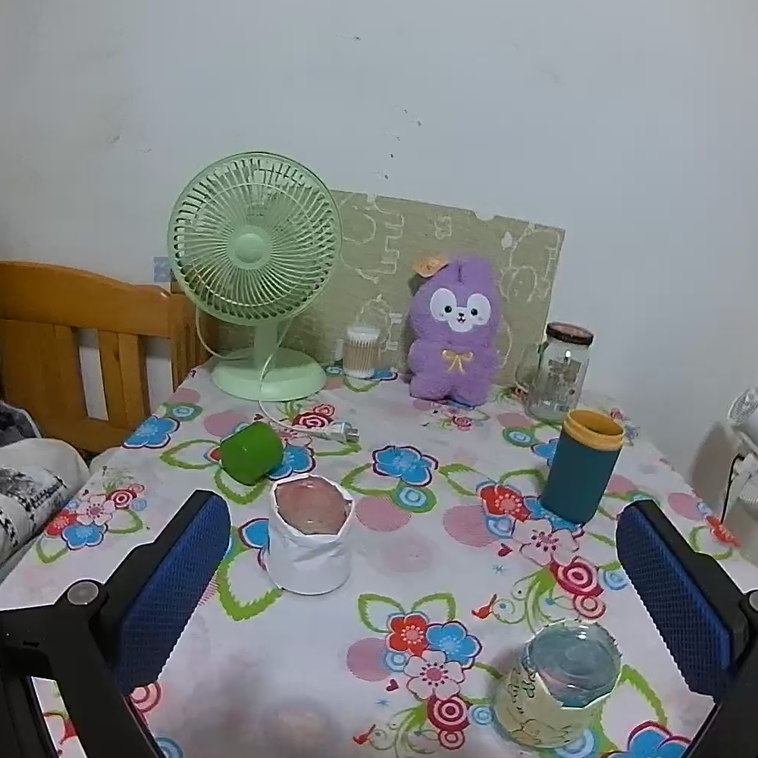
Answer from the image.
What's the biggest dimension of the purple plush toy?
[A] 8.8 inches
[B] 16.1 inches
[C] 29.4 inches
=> [A] 8.8 inches
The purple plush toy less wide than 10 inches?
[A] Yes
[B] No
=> [A] Yes
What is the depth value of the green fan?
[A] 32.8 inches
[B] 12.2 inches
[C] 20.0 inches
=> [C] 20.0 inches
